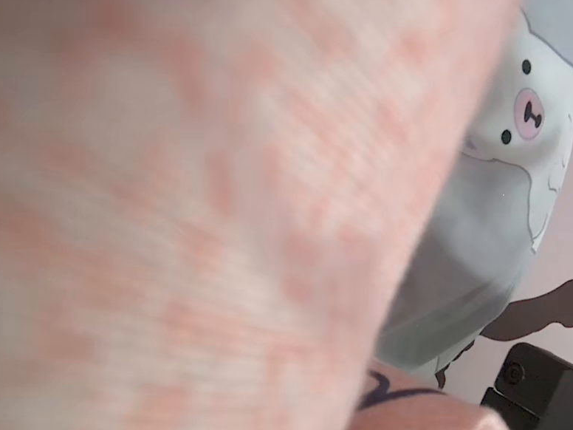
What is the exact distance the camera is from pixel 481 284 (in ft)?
0.78

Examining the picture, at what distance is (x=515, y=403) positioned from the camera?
0.16 m

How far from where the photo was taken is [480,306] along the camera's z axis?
0.821 feet

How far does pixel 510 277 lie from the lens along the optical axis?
0.845 ft

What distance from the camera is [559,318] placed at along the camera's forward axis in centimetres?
64.6

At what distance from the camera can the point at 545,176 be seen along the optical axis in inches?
9.90

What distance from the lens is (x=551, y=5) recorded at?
25.4 cm

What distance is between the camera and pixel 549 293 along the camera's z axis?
65.9 cm

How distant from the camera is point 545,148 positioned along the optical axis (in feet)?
0.81
